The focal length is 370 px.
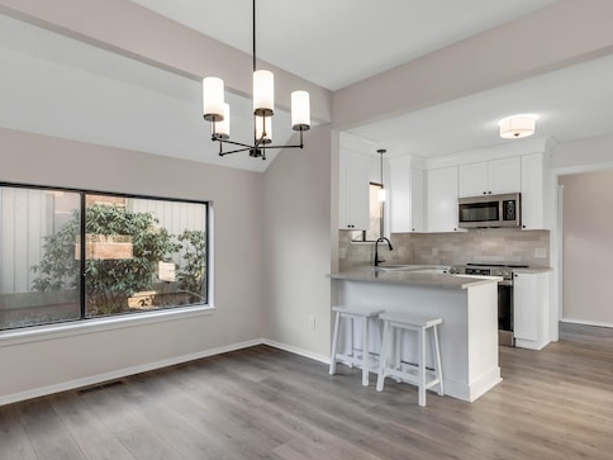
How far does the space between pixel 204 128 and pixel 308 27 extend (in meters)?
1.66

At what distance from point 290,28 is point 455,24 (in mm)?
1090

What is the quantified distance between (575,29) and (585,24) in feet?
0.16

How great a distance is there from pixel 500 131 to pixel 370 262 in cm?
228

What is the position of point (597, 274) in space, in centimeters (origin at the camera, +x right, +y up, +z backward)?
(435, -67, -549)

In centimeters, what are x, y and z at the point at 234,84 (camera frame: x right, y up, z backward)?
(-53, 109, -281)

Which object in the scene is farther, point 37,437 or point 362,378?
point 362,378

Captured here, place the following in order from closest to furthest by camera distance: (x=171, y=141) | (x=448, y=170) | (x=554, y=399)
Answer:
(x=554, y=399) → (x=171, y=141) → (x=448, y=170)

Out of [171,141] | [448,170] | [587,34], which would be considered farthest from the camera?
[448,170]

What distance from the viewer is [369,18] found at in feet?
7.93

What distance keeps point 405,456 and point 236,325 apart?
8.75ft

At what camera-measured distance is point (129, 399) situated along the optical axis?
295 centimetres

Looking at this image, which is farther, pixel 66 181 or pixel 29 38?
pixel 66 181

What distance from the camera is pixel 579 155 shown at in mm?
4574

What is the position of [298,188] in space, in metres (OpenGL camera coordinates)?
(-0.09, 0.46, -4.14)

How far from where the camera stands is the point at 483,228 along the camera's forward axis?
201 inches

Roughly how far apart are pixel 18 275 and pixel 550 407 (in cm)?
431

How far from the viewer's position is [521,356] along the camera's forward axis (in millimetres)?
4040

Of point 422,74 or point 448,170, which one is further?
point 448,170

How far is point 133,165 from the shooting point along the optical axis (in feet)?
11.9

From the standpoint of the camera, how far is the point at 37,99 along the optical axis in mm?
2864

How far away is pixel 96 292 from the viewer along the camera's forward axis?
3502 mm

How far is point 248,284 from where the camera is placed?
4518 millimetres
